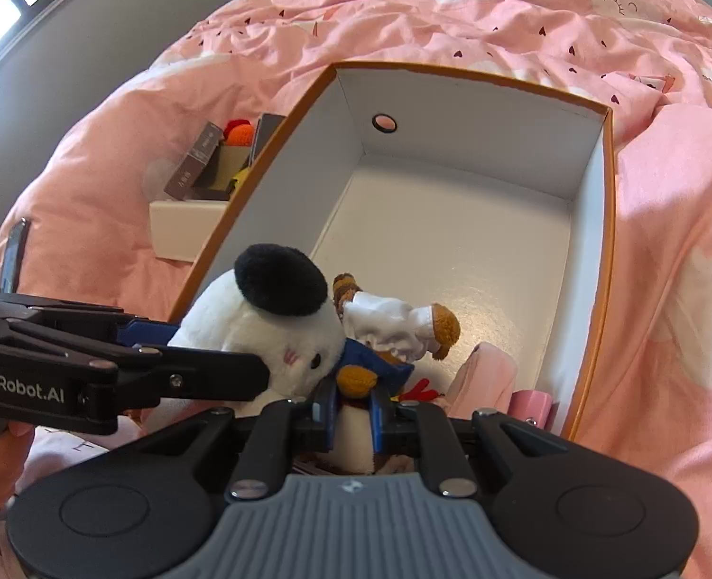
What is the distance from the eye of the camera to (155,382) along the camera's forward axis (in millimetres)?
90

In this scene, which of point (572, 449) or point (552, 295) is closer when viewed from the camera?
point (572, 449)

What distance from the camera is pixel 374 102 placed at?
0.261m

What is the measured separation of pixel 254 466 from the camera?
63mm

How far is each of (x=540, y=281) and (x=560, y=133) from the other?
113mm

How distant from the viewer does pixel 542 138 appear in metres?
0.218

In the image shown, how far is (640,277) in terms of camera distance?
19.5cm

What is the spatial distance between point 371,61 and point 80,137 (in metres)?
0.343

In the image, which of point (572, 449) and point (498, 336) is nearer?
point (572, 449)

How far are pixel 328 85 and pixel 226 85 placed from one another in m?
0.215

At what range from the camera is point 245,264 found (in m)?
0.124

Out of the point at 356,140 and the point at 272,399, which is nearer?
the point at 272,399

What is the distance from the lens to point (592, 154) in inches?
7.75

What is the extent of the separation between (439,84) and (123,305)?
347 mm

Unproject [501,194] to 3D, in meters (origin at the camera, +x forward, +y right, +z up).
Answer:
(0.279, 0.124, 0.081)

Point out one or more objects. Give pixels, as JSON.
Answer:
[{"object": "pink cloth", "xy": [483, 376]}]

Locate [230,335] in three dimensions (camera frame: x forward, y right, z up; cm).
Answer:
(12.6, -4.6, -1.7)

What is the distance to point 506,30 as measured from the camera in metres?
0.343
